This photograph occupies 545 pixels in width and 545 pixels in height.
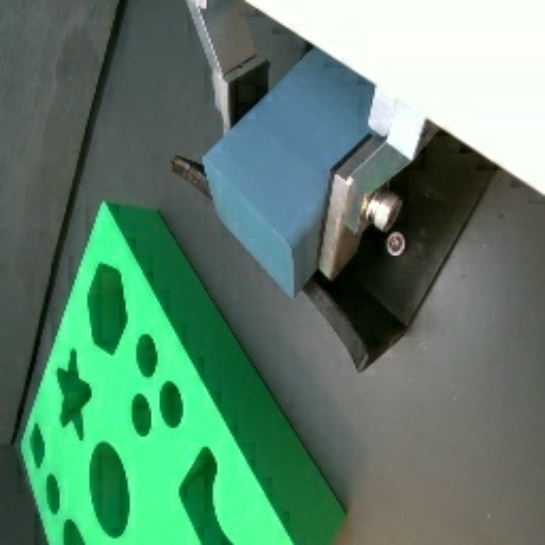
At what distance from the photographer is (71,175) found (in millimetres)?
351

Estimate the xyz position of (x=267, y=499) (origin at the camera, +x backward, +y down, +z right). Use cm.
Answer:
(-17.0, 8.6, 0.1)

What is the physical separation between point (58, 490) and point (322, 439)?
0.862 ft

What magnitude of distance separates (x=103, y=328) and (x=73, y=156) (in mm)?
164

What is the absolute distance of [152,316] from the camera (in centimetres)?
21.8

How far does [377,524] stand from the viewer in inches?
7.40

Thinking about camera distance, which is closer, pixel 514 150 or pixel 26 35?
pixel 514 150

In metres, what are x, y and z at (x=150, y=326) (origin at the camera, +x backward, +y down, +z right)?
(-0.219, 0.026, -0.076)

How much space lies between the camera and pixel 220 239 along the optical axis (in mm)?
251

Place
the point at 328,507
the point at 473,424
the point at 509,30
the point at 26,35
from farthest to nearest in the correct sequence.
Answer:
the point at 26,35, the point at 328,507, the point at 473,424, the point at 509,30

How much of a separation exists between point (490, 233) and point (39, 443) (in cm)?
39.5

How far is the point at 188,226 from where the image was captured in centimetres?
26.9

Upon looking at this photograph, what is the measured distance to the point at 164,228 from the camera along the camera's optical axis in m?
0.277

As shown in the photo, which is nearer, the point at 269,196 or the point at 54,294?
the point at 269,196

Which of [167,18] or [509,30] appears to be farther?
[167,18]

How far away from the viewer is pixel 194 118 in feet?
0.869

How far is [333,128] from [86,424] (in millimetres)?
252

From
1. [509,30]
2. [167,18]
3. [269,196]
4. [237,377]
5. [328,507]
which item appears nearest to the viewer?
[509,30]

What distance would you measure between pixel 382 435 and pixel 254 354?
0.299 feet

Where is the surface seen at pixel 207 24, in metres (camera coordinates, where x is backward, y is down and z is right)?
(-0.125, -0.071, -0.022)

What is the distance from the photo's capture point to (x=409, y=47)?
0.067 metres

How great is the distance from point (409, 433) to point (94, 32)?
36.1 cm

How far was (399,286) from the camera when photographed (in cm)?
17.4
